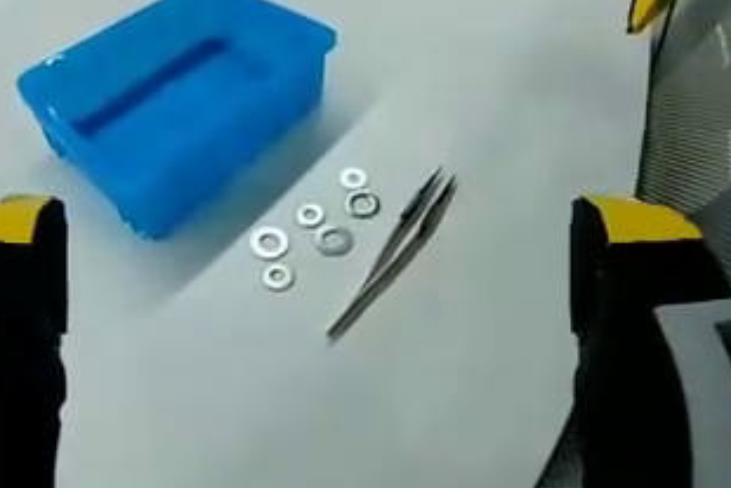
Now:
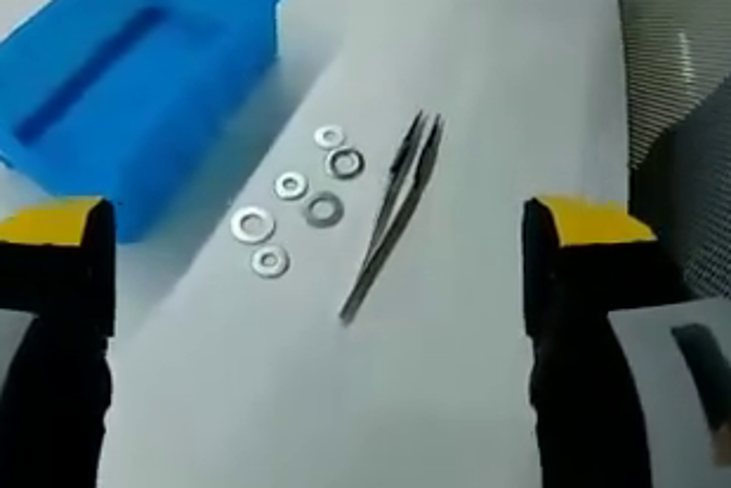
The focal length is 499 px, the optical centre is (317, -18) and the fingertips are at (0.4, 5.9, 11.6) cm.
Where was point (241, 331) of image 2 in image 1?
[241, 333]
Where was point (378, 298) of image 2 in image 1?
[369, 325]
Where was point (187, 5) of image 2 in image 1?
[245, 43]
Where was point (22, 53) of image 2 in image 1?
[92, 58]
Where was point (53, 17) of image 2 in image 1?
[124, 32]
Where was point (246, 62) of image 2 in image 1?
[291, 102]
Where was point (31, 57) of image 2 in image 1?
[100, 63]
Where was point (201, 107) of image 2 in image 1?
[244, 134]
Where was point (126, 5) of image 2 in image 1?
[191, 33]
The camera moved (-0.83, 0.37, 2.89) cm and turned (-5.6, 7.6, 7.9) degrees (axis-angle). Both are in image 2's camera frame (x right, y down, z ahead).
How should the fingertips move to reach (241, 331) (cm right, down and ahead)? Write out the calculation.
Same point in image 1: (241, 333)
Lens distortion: too large to triangulate
Depth: about 16.5 cm
Right of the camera: about -3.1 cm
Down from the camera: about 14.2 cm
From the fingertips = (right, down, depth) - fingertips = (-3.1, 14.2, 16.5) - (0.4, 5.9, 11.6) = (-3.5, 8.3, 4.9) cm
Between the fingers? no
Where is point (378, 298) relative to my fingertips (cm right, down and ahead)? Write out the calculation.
Same point in image 1: (369, 325)
Lens distortion: too large to triangulate
Depth: about 17.7 cm
Right of the camera: about 2.6 cm
Down from the camera: about 13.2 cm
From the fingertips = (right, down, depth) - fingertips = (2.6, 13.2, 17.7) - (0.4, 5.9, 11.6) = (2.2, 7.3, 6.1) cm
Between the fingers? no
